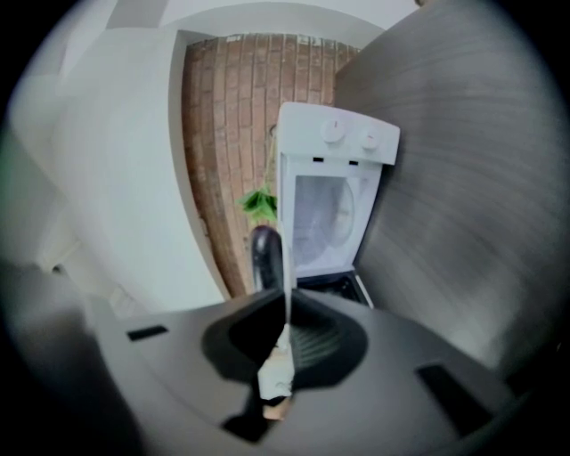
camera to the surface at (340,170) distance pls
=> about 25.5 centimeters
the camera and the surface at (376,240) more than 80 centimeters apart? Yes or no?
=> no
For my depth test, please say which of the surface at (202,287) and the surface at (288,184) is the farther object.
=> the surface at (202,287)
